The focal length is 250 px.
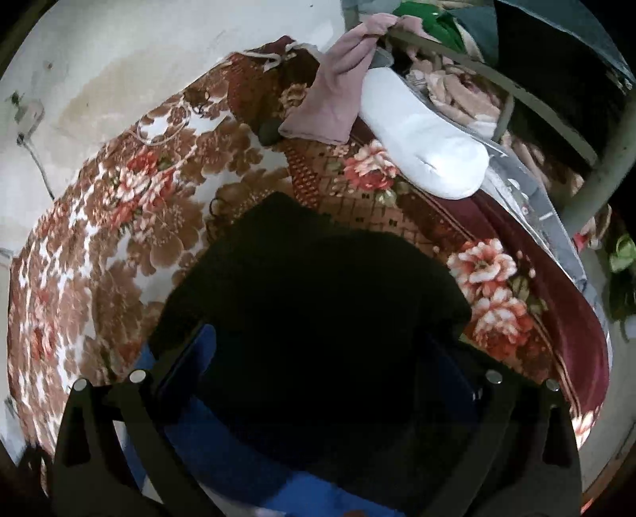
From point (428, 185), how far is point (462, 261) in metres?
0.123

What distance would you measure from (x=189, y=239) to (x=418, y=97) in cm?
55.9

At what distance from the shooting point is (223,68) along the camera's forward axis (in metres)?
0.548

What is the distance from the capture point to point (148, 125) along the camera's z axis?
0.552m

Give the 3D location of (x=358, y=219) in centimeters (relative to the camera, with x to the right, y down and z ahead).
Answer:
(6.2, -5.9, 37.6)

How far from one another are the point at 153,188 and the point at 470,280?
68.8cm

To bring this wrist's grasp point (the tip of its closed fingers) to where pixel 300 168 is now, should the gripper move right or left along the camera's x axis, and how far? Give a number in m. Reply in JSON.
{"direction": "left", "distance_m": 0.037}

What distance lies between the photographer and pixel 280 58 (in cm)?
53.6

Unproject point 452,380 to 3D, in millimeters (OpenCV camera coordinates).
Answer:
(50, 46, 72)

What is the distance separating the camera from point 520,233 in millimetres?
260

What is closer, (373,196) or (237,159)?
(373,196)

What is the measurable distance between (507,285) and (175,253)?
545mm

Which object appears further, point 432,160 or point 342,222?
point 342,222

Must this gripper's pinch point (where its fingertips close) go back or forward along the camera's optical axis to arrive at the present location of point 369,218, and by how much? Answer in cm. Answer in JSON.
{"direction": "forward", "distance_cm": 24.3}

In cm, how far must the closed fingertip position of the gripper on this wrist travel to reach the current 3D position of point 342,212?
28.5

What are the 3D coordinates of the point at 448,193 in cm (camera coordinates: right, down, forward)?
(19.5, -9.5, 32.0)

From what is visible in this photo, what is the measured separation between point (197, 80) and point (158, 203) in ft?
1.483

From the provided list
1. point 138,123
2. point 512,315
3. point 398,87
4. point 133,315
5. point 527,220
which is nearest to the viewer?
point 512,315

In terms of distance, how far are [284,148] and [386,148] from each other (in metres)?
0.220

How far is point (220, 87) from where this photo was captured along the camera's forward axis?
1.849ft

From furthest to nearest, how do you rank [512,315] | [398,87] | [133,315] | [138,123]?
[138,123] > [398,87] > [133,315] > [512,315]

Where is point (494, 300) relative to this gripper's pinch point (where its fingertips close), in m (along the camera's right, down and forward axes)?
(0.225, 0.020, 0.121)

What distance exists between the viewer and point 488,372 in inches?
2.56

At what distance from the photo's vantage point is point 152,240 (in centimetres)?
42.8

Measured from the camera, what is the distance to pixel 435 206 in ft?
1.086

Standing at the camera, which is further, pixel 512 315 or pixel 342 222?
pixel 342 222

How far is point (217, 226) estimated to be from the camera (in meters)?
0.422
